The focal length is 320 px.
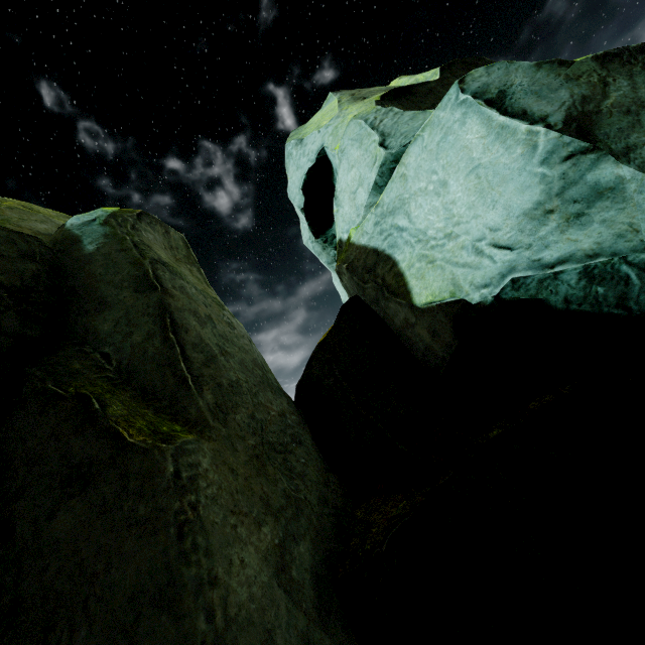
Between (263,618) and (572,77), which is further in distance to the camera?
(572,77)

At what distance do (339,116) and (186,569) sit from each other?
14.8ft

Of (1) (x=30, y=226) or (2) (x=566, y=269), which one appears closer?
(2) (x=566, y=269)

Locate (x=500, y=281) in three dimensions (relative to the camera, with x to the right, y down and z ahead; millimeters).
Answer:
(1046, -240, 1896)

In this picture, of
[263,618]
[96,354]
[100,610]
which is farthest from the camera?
[96,354]

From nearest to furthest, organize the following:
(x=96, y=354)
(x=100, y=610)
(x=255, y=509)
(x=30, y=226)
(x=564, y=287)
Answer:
(x=100, y=610), (x=255, y=509), (x=564, y=287), (x=96, y=354), (x=30, y=226)

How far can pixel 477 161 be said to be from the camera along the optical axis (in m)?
1.96

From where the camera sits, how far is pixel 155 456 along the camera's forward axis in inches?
56.2

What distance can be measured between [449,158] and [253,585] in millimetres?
2547

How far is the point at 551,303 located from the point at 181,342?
7.61 ft

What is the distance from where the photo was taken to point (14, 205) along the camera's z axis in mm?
3709

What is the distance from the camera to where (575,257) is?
1712 millimetres

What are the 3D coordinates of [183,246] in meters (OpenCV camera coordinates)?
(-1.61, -0.89, 3.76)

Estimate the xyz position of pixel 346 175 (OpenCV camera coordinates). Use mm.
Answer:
(234, -1449, 3188)

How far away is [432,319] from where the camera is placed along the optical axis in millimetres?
2225

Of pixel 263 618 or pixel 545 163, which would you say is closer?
pixel 263 618

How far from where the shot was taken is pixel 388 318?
2.82 meters

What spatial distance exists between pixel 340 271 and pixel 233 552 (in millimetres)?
2483

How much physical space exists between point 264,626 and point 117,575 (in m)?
0.59

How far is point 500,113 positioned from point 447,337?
134 cm

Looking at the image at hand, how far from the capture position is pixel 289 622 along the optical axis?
1346 millimetres

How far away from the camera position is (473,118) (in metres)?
1.93

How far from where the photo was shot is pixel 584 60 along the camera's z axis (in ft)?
5.97
